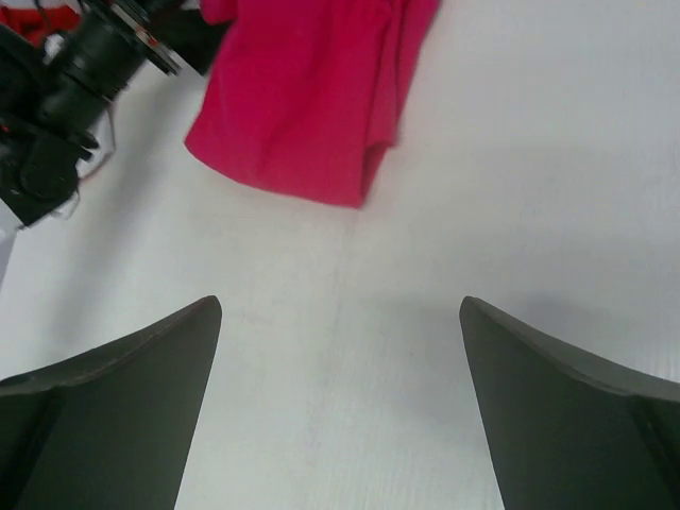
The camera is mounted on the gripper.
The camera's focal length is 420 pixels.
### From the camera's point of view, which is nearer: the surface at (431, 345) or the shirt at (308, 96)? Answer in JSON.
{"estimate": "surface at (431, 345)"}

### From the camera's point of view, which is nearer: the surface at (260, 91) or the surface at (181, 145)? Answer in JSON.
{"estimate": "surface at (260, 91)"}

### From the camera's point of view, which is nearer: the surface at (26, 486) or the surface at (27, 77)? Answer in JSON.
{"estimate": "surface at (26, 486)"}

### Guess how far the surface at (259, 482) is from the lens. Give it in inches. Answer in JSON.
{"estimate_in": 12.1}

